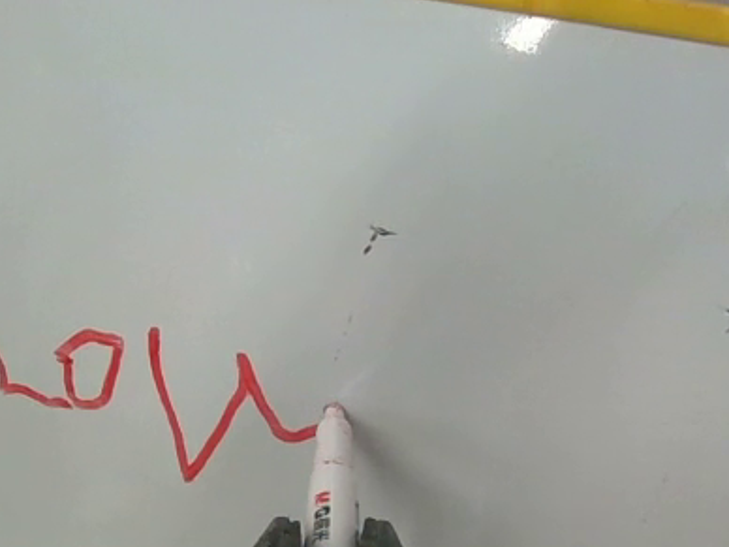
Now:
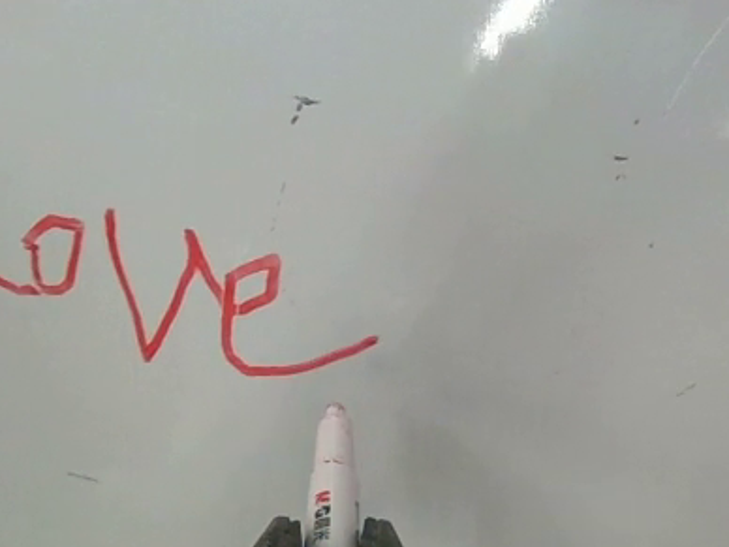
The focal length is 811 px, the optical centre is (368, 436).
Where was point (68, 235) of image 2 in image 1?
[106, 351]
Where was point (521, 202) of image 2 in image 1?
[619, 347]
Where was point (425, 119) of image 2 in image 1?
[517, 257]
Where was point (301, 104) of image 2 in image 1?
[376, 234]
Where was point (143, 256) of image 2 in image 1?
[189, 376]
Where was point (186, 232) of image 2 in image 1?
[239, 355]
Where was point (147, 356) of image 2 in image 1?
[188, 475]
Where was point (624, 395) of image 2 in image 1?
[719, 545]
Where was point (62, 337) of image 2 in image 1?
[95, 450]
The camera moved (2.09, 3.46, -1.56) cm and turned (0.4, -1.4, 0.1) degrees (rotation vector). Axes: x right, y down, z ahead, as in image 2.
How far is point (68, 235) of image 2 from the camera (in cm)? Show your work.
In image 1: (106, 351)
Lens distortion: small
Without the rotation = (106, 351) rotated by (-0.4, 1.4, -0.1) degrees = (128, 358)
Disparity in y = 358 − 235 = 123 px
Pixels from centre = 358 − 436 = -78 px
Depth = (focal length × move down − pixels from centre × move ahead) ÷ disparity = (811 × 3.46 − (-78) × (-1.56)) ÷ 123 = (2806.06 − 121.68) ÷ 123 = 2684.38 ÷ 123 = 21.8 cm
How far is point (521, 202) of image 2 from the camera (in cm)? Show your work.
In image 1: (619, 347)
Lens distortion: small
Without the rotation = (619, 347) rotated by (-0.4, 1.4, -0.1) degrees = (641, 352)
Disparity in y = 352 − 202 = 150 px
Pixels from centre = 352 − 436 = -84 px
Depth = (focal length × move down − pixels from centre × move ahead) ÷ disparity = (811 × 3.46 − (-84) × (-1.56)) ÷ 150 = (2806.06 − 131.04) ÷ 150 = 2675.02 ÷ 150 = 17.8 cm
